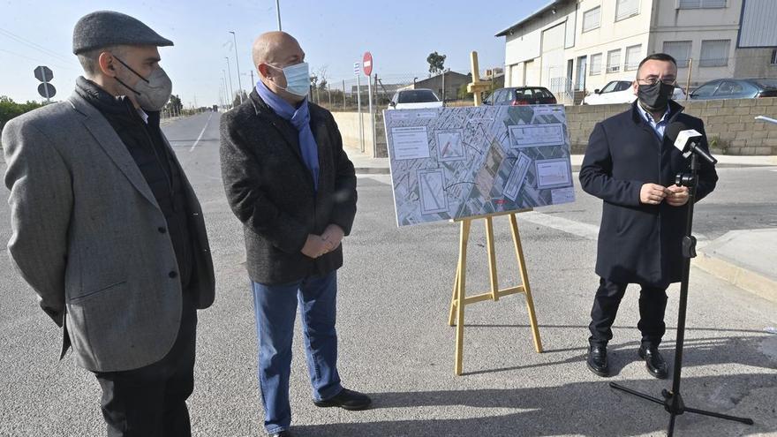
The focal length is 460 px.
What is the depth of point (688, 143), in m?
2.283
